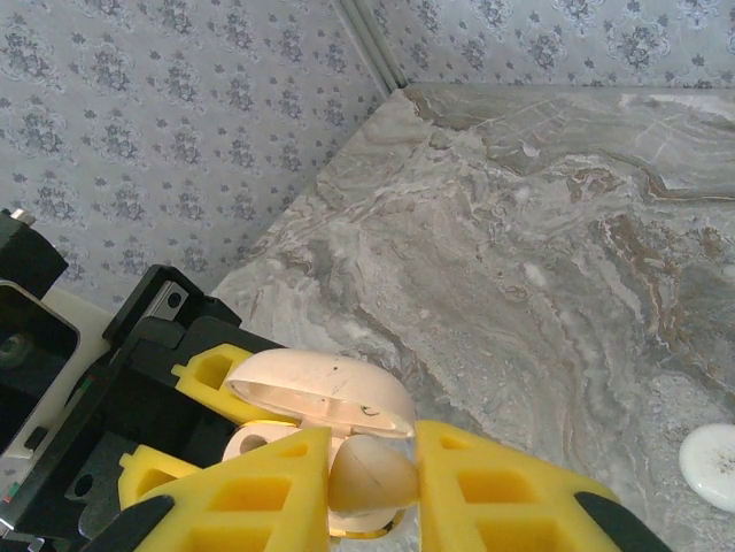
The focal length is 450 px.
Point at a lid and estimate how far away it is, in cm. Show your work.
Position in the image: (350, 396)
Endpoints: (238, 368), (414, 412)
Apparent span = sqrt((414 - 238)^2 + (412 - 368)^2) = 181 px
Physical span ≈ 4.5 cm
Depth = focal length * physical span / apparent span = 450 * 4.5 / 181 = 11.2 cm
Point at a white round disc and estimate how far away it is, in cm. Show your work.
Position in the image: (708, 447)
Endpoints: (706, 426), (706, 499)
Apparent span = 499 - 426 = 73 px
Physical span ≈ 4.2 cm
Depth = focal length * physical span / apparent span = 450 * 4.2 / 73 = 25.9 cm
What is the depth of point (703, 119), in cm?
42.8
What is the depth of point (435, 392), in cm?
40.1
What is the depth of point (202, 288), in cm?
73.0
